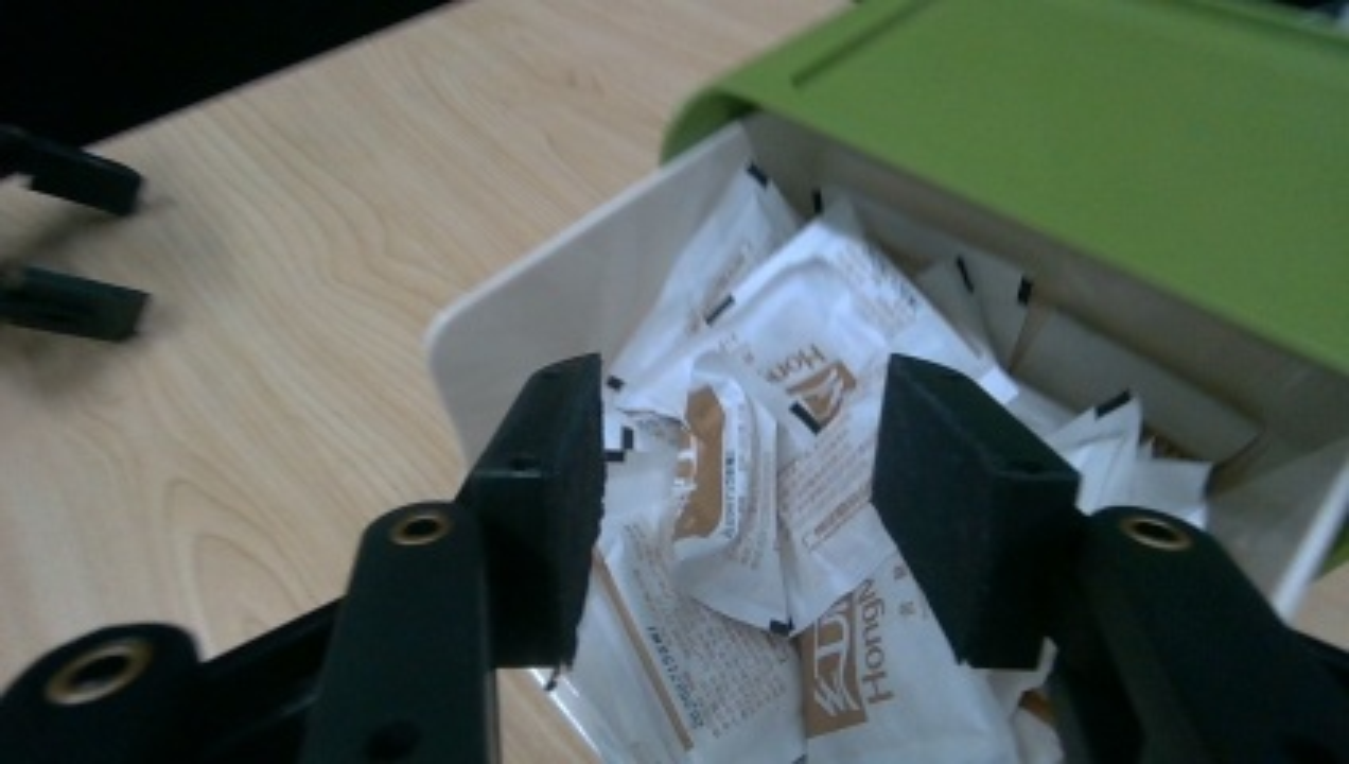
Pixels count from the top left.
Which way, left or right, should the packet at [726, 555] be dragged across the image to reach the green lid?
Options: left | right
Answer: right
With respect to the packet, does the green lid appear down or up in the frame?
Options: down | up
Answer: up
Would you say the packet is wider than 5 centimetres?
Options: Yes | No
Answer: No
